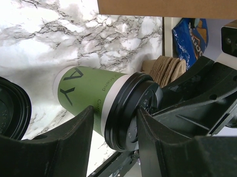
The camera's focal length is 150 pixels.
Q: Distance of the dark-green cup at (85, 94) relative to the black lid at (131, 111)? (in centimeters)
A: 5.5
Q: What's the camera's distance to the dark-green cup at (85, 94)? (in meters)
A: 0.160
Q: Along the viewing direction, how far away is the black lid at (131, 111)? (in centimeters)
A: 13.5
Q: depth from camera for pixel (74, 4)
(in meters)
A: 0.191
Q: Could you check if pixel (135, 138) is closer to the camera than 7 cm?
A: No
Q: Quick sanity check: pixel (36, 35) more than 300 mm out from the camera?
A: No
